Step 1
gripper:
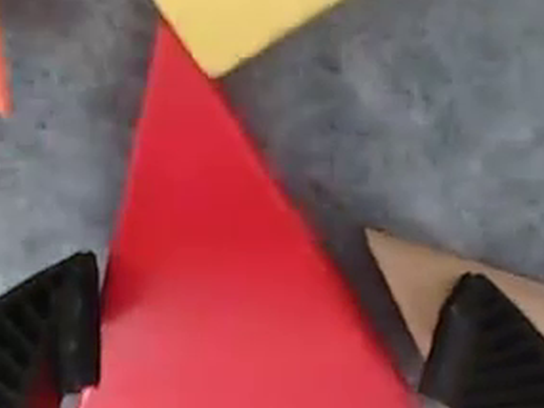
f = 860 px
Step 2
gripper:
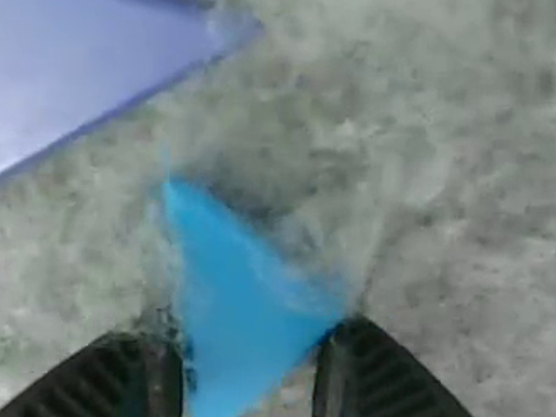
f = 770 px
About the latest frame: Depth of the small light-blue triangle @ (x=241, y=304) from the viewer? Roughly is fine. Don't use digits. Twelve centimetres
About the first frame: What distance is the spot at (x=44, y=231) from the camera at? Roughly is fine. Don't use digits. Twelve centimetres
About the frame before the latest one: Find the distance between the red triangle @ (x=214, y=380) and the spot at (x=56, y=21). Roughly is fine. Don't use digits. Six centimetres
